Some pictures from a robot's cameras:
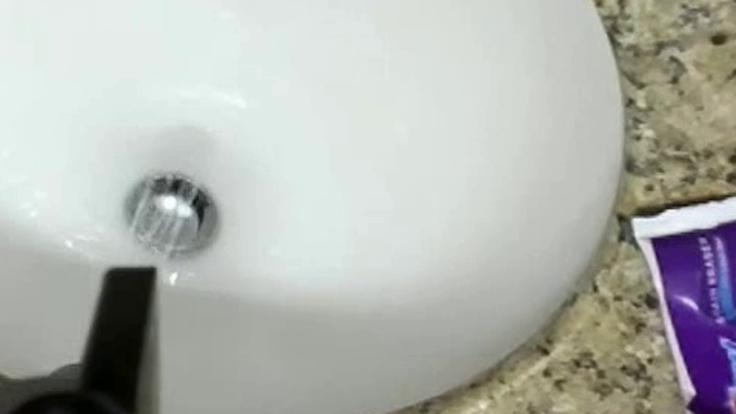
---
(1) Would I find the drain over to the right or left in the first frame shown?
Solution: left
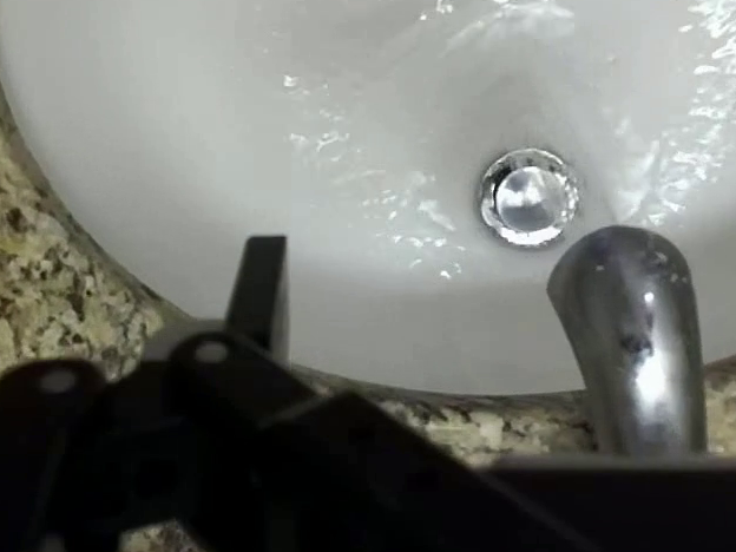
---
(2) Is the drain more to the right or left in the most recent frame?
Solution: right
